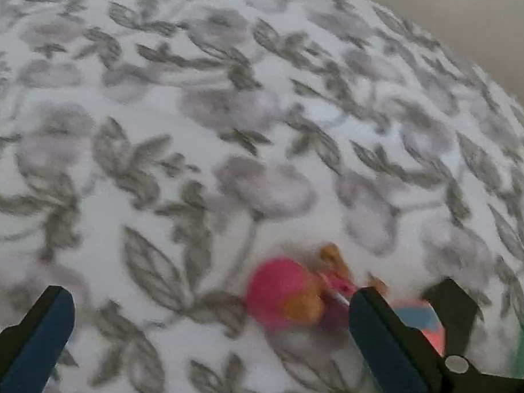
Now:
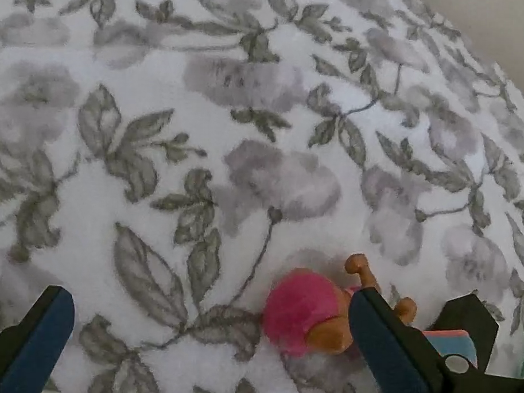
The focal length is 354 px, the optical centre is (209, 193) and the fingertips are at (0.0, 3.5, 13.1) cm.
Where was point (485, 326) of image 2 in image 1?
[463, 307]
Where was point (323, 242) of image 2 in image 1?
[301, 237]
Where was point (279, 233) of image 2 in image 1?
[262, 231]
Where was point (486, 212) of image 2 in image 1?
[465, 205]
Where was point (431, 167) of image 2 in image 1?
[405, 168]
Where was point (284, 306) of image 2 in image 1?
[265, 289]
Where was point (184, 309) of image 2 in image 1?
[182, 294]
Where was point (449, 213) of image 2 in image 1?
[426, 208]
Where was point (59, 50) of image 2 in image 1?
[74, 90]
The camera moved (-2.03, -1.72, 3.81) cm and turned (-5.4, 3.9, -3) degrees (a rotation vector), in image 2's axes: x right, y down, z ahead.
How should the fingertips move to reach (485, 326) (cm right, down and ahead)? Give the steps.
In image 1: (463, 307)
Lens distortion: too large to triangulate
Depth by eye ~ 15.2 cm
Right of the camera ~ 16.6 cm
Down from the camera ~ 8.0 cm
Offset = (right, down, depth) - fingertips = (16.6, 8.0, 15.2) - (0.0, 3.5, 13.1) = (16.6, 4.5, 2.1) cm
Between the fingers? no
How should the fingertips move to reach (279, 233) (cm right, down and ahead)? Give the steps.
In image 1: (262, 231)
Lens distortion: small
With the camera's turn undone = (262, 231) rotated by (5.4, -3.9, 3) degrees = (236, 199)
Parallax in x = 236 - 279 = -43 px
Pixels from centre = 236 - 209 = 27 px
Depth = (focal length * move right - pixels from centre * move ahead) / parallax = (354 * (-2.03) - 27 * 3.81) / (-43) = (-718.62 - 102.87) / (-43) = -821.49 / (-43) = 19.1 cm
Right of the camera = (x - centre x) * depth / focal length = (279 - 209) * 19.1 / 354 = 3.8 cm
Down from the camera = (y - centre y) * depth / focal length = (233 - 193) * 19.1 / 354 = 2.2 cm
Offset = (right, down, depth) - fingertips = (3.8, 2.2, 19.1) - (0.0, 3.5, 13.1) = (3.8, -1.3, 6.0) cm
Between the fingers? no
